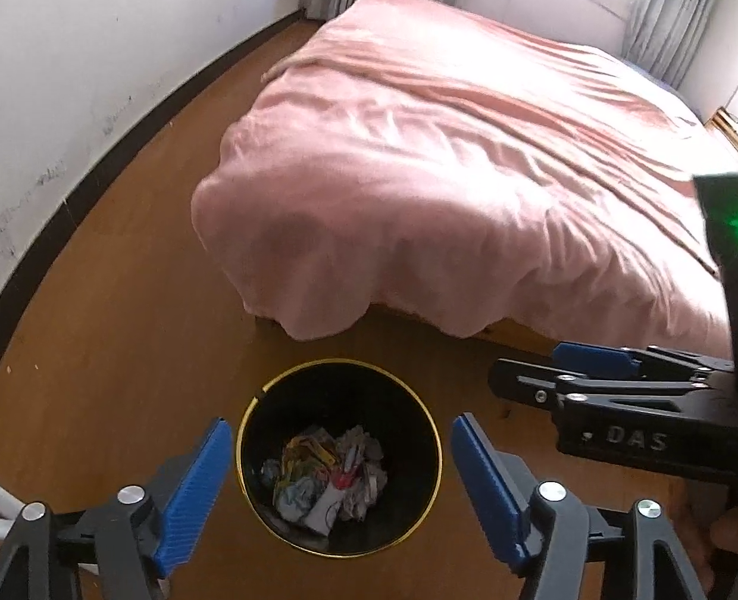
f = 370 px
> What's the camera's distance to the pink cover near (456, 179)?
40.0 centimetres
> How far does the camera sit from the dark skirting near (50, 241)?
63.9 centimetres
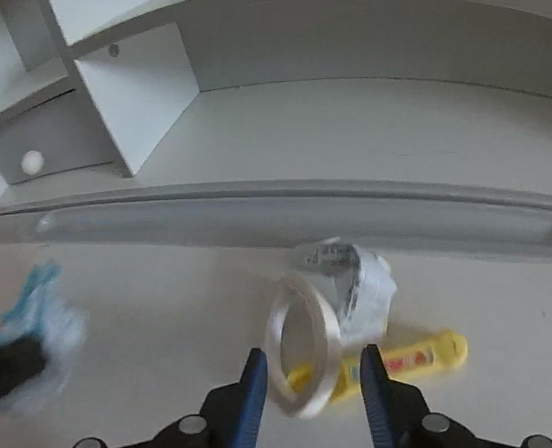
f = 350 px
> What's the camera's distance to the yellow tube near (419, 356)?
12.2 centimetres
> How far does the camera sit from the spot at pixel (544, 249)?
15.2 centimetres
